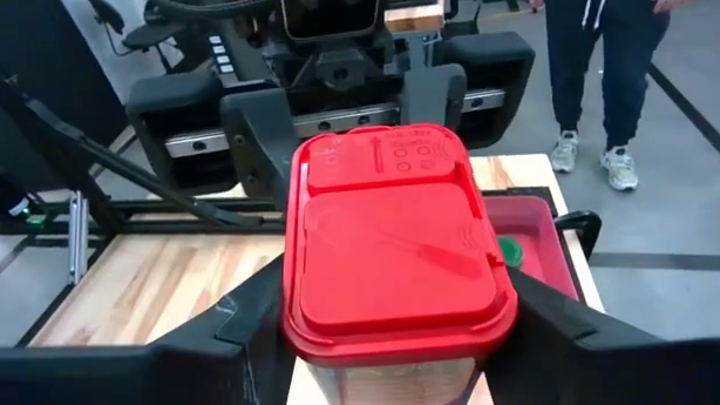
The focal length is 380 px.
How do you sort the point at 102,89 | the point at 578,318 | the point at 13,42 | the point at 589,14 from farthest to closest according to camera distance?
the point at 102,89 → the point at 13,42 → the point at 589,14 → the point at 578,318

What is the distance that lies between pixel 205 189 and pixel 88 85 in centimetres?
307.0

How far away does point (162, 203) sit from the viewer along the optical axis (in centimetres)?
70.3

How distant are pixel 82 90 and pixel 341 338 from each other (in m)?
3.19

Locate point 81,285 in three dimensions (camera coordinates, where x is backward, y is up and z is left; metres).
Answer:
(-0.612, -0.137, 0.457)

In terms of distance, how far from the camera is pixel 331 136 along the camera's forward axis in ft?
0.33

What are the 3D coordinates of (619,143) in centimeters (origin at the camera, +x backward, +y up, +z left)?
(-167.9, 25.7, -113.9)

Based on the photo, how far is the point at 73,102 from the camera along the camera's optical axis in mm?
2478

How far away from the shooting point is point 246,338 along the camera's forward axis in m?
0.06

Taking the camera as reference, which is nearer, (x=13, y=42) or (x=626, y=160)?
(x=626, y=160)

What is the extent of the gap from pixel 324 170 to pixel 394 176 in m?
0.02

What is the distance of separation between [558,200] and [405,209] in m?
0.57

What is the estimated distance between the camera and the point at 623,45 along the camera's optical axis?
1.39 metres

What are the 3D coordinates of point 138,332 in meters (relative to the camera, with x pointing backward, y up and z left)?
(-0.526, -0.183, 0.311)

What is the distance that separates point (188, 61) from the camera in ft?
10.19

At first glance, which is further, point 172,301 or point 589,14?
point 589,14

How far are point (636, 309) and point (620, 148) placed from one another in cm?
75.6

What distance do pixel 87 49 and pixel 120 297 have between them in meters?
2.72

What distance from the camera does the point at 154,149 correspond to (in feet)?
0.56

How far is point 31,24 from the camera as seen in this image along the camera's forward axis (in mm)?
2223

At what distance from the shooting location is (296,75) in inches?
6.99

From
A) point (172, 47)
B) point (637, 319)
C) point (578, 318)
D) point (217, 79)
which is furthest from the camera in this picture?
point (172, 47)

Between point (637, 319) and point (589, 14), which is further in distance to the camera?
point (589, 14)
